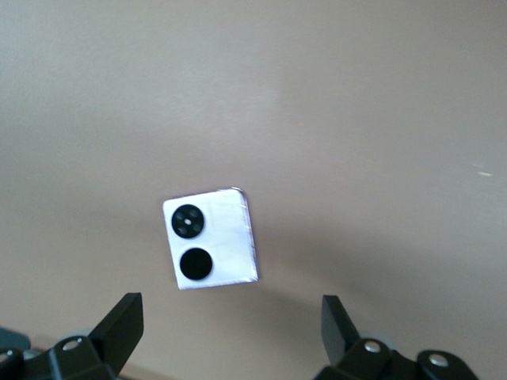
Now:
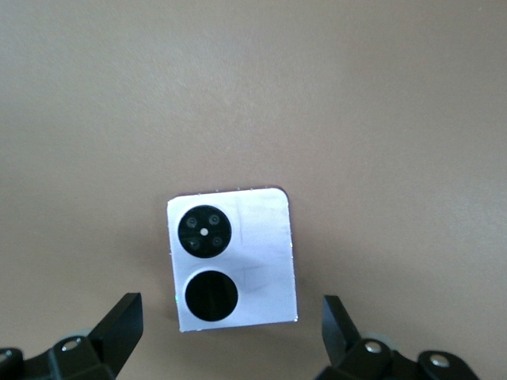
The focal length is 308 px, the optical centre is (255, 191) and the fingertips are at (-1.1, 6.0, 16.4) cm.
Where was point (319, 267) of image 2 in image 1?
[273, 242]
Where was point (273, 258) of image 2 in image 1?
[234, 237]
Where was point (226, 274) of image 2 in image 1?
[204, 249]
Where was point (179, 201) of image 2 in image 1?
[170, 202]
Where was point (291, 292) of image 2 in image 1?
[248, 260]
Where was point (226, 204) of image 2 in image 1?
[201, 202]
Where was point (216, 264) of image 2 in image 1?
[198, 243]
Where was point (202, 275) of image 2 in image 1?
[189, 251]
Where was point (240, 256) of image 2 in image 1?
[212, 236]
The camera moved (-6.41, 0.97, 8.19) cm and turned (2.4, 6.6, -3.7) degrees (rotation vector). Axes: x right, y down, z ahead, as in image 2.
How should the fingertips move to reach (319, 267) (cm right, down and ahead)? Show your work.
Same point in image 1: (273, 242)
Lens distortion: small
With the camera's turn undone = (273, 242) rotated by (-2.4, -6.6, 3.7) degrees = (234, 255)
Shift in x = 234 - 319 = -85 px
Pixels from centre = 234 - 255 = -21 px
Depth = (focal length * move right - pixels from centre * move ahead) / shift = (308 * (-6.41) - (-21) * 8.19) / (-85) = (-1974.28 - (-171.99)) / (-85) = -1802.29 / (-85) = 21.2 cm
Right of the camera = (x - centre x) * depth / focal length = (319 - 255) * 21.2 / 308 = 4.4 cm
Down from the camera = (y - centre y) * depth / focal length = (267 - 191) * 21.2 / 308 = 5.2 cm
From the fingertips = (right, down, depth) - fingertips = (4.4, 5.2, 21.2) - (-1.1, 6.0, 16.4) = (5.5, -0.8, 4.8) cm
Would the fingertips close on that exact spot? no
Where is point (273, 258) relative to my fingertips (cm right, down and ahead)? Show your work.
Same point in image 1: (234, 237)
Lens distortion: small
With the camera's turn undone = (234, 237) rotated by (-2.4, -6.6, 3.7) degrees = (194, 248)
Shift in x = 194 - 273 = -79 px
Pixels from centre = 194 - 255 = -61 px
Depth = (focal length * move right - pixels from centre * move ahead) / shift = (308 * (-6.41) - (-61) * 8.19) / (-79) = (-1974.28 - (-499.59)) / (-79) = -1474.69 / (-79) = 18.7 cm
Right of the camera = (x - centre x) * depth / focal length = (273 - 255) * 18.7 / 308 = 1.1 cm
Down from the camera = (y - centre y) * depth / focal length = (258 - 191) * 18.7 / 308 = 4.1 cm
From the fingertips = (right, down, depth) - fingertips = (1.1, 4.1, 18.7) - (-1.1, 6.0, 16.4) = (2.2, -1.9, 2.3) cm
Would the fingertips close on that exact spot? no
